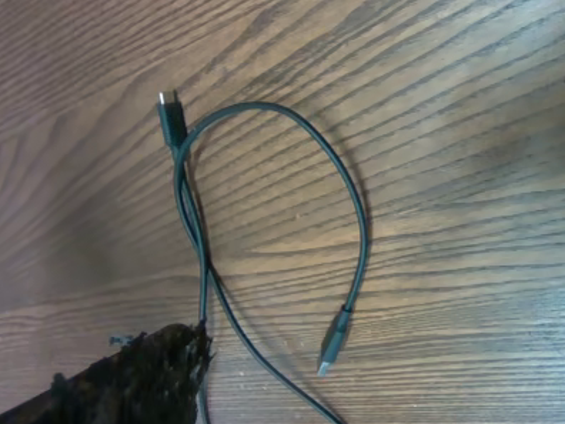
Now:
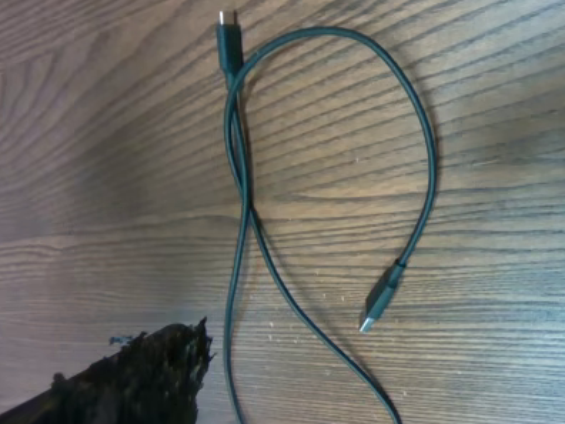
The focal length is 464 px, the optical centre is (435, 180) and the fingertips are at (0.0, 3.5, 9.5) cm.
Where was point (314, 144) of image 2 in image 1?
[259, 205]
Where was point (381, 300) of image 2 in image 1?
[333, 344]
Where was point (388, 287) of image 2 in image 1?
[338, 332]
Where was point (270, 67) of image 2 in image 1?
[212, 138]
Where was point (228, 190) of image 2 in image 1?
[189, 251]
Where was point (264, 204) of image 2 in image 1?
[222, 262]
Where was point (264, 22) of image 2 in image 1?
[201, 98]
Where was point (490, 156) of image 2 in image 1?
[412, 204]
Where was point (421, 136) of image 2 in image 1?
[347, 192]
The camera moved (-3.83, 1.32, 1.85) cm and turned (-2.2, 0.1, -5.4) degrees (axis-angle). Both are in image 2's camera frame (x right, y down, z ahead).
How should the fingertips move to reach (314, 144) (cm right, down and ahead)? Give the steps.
Same point in image 1: (259, 205)
Lens distortion: small
Without the rotation = (259, 205) rotated by (2.2, -0.1, 5.4) degrees = (257, 170)
Parallax in x = 257 - 314 = -57 px
Pixels from centre = 257 - 435 = -178 px
Depth = (focal length · move right - pixels from centre · move ahead) / parallax = (464 · (-3.83) - (-178) · 1.85) / (-57) = (-1777.12 - (-329.3)) / (-57) = -1447.82 / (-57) = 25.4 cm
Right of the camera = (x - centre x) · depth / focal length = (314 - 435) · 25.4 / 464 = -6.6 cm
Down from the camera = (y - centre y) · depth / focal length = (144 - 180) · 25.4 / 464 = -2.0 cm
Offset = (right, down, depth) - fingertips = (-6.6, -2.0, 25.4) - (0.0, 3.5, 9.5) = (-6.6, -5.5, 15.9) cm
Between the fingers? no
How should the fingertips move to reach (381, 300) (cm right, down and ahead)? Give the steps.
Same point in image 1: (333, 344)
Lens distortion: small
Without the rotation = (333, 344) rotated by (2.2, -0.1, 5.4) degrees = (319, 314)
Parallax in x = 319 - 381 = -62 px
Pixels from centre = 319 - 435 = -116 px
Depth = (focal length · move right - pixels from centre · move ahead) / parallax = (464 · (-3.83) - (-116) · 1.85) / (-62) = (-1777.12 - (-214.6)) / (-62) = -1562.52 / (-62) = 25.2 cm
Right of the camera = (x - centre x) · depth / focal length = (381 - 435) · 25.2 / 464 = -2.9 cm
Down from the camera = (y - centre y) · depth / focal length = (300 - 180) · 25.2 / 464 = 6.5 cm
Offset = (right, down, depth) - fingertips = (-2.9, 6.5, 25.2) - (0.0, 3.5, 9.5) = (-2.9, 3.0, 15.7) cm
Between the fingers? no
